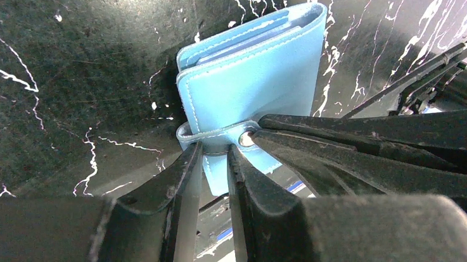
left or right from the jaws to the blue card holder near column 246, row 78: right
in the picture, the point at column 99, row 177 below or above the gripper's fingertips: below
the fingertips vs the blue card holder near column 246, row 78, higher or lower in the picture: lower
